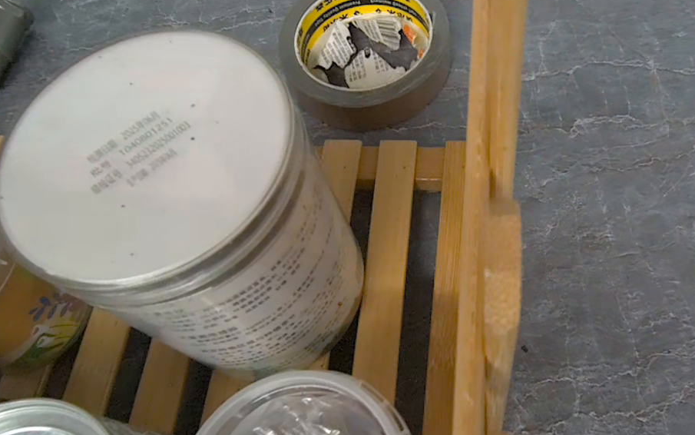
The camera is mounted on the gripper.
closer one (pixel [76, 89], pixel [266, 18]):
pixel [76, 89]
pixel [613, 240] depth (from camera):
9.7 inches
range to pixel [389, 0]:
13.5 inches
distance camera to pixel [97, 279]:
6.2 inches
dist pixel [97, 279] to pixel [266, 18]:
10.3 inches
